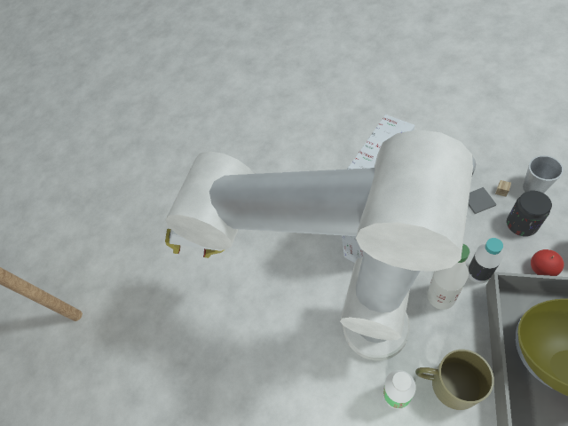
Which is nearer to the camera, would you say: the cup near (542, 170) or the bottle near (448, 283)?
The bottle

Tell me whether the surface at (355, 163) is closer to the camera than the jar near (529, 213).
Yes

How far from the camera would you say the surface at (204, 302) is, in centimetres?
102.6 centimeters

